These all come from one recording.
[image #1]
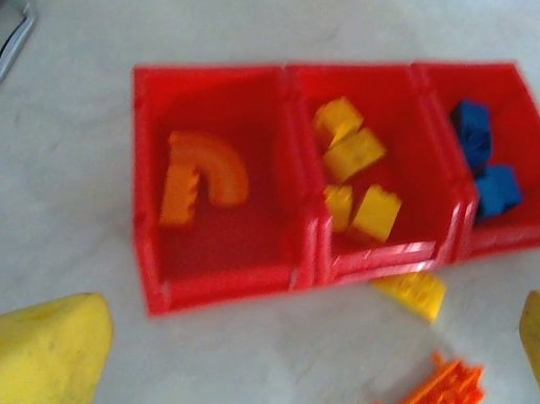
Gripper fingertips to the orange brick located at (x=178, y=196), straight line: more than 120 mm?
yes
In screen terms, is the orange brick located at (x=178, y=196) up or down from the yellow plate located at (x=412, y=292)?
up
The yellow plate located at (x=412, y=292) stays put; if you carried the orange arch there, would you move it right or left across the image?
right
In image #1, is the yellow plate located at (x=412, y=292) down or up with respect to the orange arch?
down
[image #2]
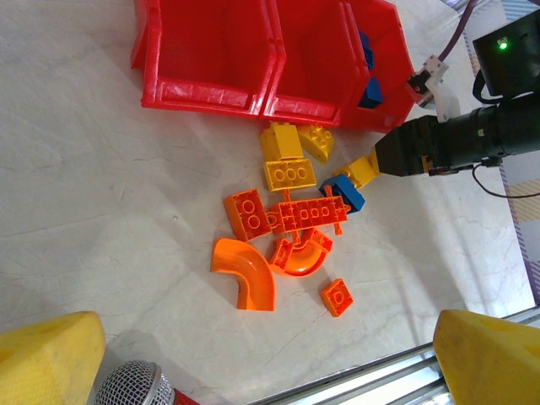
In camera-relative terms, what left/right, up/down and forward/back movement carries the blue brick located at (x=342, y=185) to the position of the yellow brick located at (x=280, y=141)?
75 mm left, 47 mm up and 36 mm back
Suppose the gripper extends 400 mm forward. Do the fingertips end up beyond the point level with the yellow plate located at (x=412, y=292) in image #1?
yes
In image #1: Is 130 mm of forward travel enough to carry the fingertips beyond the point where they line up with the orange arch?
no
